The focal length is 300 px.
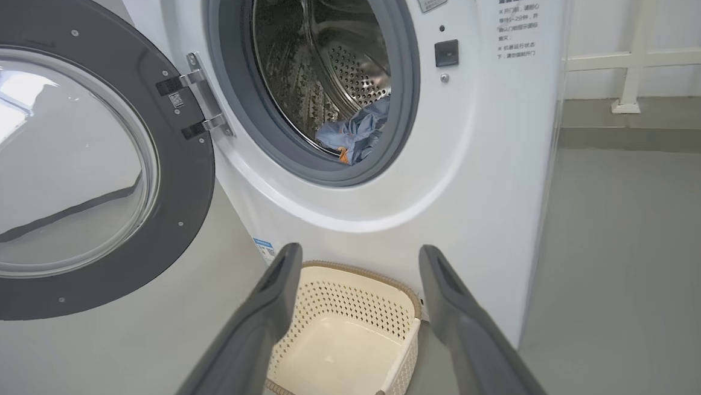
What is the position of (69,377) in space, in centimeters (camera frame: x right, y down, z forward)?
(-61.8, 39.5, 60.4)

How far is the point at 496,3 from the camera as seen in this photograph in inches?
8.86

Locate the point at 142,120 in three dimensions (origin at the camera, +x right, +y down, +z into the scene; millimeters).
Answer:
(-295, -110, 414)

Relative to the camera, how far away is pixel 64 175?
0.375 metres

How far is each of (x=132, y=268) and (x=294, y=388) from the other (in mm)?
336

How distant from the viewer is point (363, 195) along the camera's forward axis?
44.3 cm

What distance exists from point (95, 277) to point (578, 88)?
126.6cm

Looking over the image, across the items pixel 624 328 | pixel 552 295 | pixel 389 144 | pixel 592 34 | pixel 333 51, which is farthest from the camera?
pixel 592 34

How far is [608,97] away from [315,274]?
100.3 cm

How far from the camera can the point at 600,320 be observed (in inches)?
17.89

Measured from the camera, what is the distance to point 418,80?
30.7 cm

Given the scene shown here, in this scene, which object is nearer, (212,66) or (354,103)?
(212,66)

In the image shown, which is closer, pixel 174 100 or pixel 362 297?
pixel 174 100

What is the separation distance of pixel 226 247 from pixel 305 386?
0.543 m

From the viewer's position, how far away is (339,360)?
1.727 feet

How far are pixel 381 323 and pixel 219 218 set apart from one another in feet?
2.518

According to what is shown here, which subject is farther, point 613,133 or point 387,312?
point 613,133

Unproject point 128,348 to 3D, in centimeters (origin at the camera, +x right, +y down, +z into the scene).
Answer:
(-50.2, 34.1, 64.3)

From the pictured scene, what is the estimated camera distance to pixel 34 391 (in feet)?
1.923

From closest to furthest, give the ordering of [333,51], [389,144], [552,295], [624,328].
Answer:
[389,144] < [624,328] < [552,295] < [333,51]

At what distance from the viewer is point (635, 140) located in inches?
30.93

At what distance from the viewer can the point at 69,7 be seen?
1.120 ft

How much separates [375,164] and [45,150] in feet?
1.383
